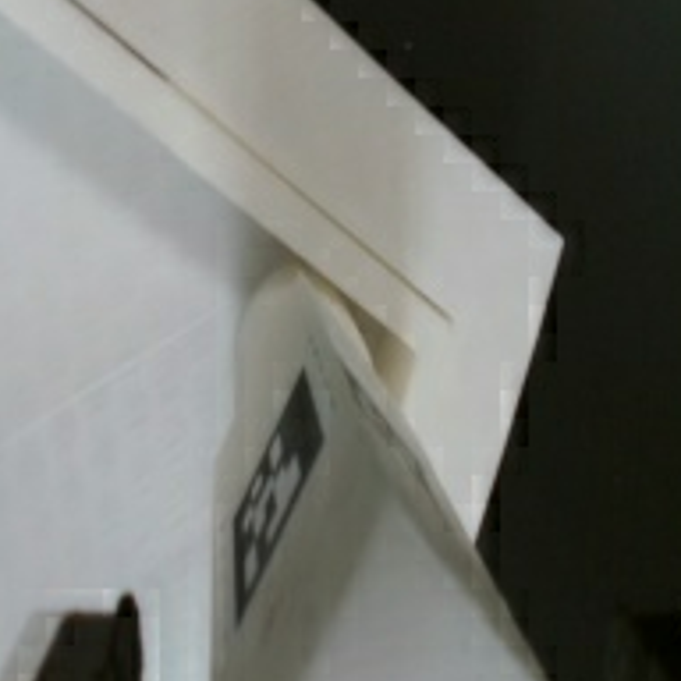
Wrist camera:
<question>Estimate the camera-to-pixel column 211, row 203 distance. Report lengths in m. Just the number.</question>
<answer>0.141</answer>
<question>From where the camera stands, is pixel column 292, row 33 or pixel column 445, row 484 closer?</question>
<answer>pixel column 292, row 33</answer>
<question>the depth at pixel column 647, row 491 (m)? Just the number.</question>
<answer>0.180</answer>
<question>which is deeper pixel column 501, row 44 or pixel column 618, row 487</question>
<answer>pixel column 618, row 487</answer>
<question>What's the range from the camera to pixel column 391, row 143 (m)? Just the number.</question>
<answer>0.120</answer>
